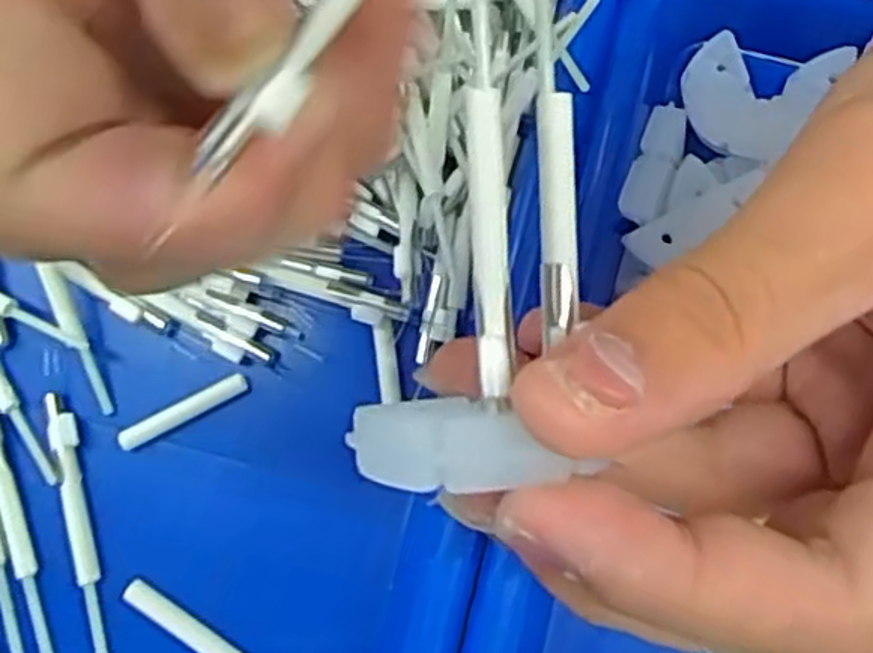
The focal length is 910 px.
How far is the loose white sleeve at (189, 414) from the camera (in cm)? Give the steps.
Edges: (119, 445), (247, 380)
Physical span ≈ 3.7 cm
Span in pixels = √((247 - 119)² + (445 - 380)²) = 144 px
Depth = focal length · physical span / span in pixels = 910 · 3.7 / 144 = 23.4 cm
